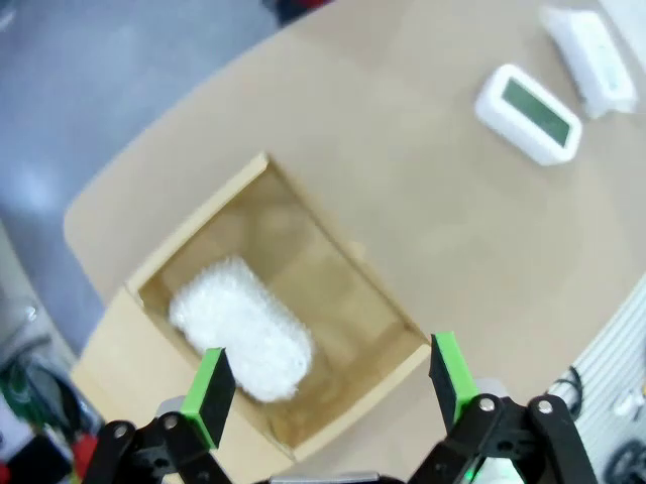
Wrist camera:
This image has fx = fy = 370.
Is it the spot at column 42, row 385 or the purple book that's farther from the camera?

This image doesn't seem to have a purple book in it.

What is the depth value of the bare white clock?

14.5 inches.

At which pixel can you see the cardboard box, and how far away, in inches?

column 343, row 292, 16.2 inches

